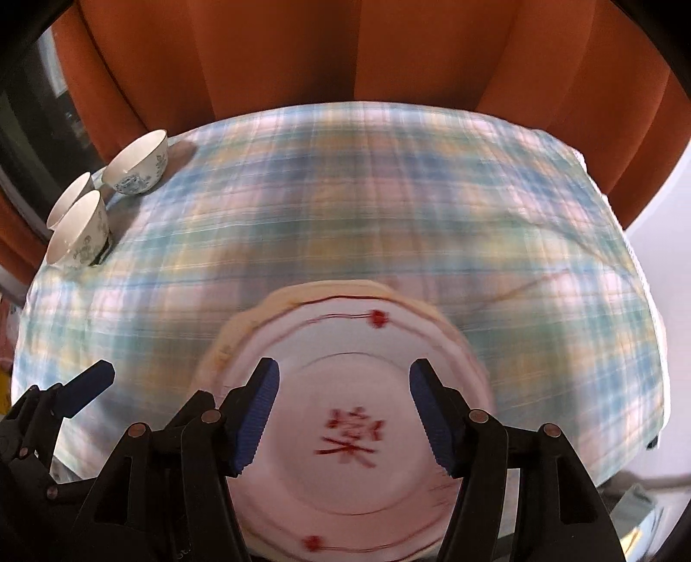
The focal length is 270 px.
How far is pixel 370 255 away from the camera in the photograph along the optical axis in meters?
0.24

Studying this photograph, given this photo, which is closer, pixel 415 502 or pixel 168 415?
pixel 415 502

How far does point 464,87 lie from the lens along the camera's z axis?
1.064 feet

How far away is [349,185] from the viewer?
28.3 cm

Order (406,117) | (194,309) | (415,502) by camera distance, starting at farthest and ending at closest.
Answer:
(406,117)
(194,309)
(415,502)

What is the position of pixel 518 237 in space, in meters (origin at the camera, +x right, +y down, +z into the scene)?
(0.197, -0.066, 0.245)

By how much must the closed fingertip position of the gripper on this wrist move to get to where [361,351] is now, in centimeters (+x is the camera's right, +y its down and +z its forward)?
(1.1, 0.0, 4.2)

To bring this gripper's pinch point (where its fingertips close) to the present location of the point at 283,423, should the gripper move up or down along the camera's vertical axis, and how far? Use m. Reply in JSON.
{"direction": "down", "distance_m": 0.048}

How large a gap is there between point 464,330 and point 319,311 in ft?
0.41

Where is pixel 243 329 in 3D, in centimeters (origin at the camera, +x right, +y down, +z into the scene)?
(-6.7, 2.2, 16.9)

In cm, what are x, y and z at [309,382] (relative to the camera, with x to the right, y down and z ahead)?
(-2.2, 5.7, 16.9)

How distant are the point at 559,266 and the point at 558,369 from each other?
4.74 inches

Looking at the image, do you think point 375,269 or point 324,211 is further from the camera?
point 324,211

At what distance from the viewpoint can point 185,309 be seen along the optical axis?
0.22 meters

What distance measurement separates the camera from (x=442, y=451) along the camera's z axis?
71 millimetres

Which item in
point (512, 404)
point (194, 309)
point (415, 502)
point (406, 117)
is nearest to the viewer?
point (415, 502)

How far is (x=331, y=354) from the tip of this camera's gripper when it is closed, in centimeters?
4.4

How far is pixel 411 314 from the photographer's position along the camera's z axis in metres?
0.16

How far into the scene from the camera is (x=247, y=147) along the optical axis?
13.13 inches

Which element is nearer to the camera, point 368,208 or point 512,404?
point 512,404

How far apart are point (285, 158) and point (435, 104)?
0.974ft

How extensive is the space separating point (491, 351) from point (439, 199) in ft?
0.57

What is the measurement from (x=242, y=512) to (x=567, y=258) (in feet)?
1.29

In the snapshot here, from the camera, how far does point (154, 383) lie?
190 mm

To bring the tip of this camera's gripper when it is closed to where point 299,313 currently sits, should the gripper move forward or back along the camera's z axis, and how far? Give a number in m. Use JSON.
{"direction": "forward", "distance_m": 0.036}

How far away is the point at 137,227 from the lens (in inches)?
10.82

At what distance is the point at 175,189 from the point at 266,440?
34.6 centimetres
